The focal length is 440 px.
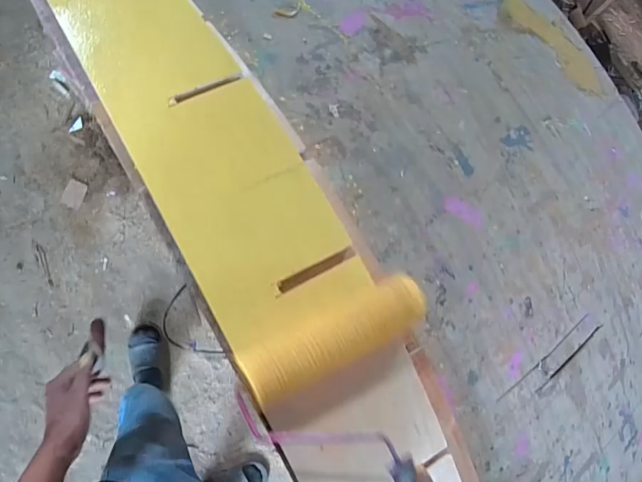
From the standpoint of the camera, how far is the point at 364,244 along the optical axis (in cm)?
60.5

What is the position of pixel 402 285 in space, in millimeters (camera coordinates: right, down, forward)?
(98, 50, 523)

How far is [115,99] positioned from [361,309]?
0.425 m

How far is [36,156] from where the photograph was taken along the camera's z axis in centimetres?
131.2

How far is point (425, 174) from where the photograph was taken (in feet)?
2.276

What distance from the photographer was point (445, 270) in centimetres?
65.5

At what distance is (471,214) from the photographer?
2.289ft

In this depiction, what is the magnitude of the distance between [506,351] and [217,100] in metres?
0.571

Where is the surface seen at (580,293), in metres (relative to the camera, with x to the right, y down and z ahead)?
(0.502, 0.069, 0.735)

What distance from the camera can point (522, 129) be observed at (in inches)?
31.34

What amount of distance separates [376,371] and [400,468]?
5.26 inches

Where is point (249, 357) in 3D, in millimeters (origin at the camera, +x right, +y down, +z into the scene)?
(-75, 125, 459)

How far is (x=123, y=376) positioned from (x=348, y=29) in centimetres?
112.3

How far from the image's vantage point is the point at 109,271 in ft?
4.223

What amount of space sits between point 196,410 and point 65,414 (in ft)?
2.869

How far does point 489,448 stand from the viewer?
0.604 m

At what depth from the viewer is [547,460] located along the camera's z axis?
2.062 ft
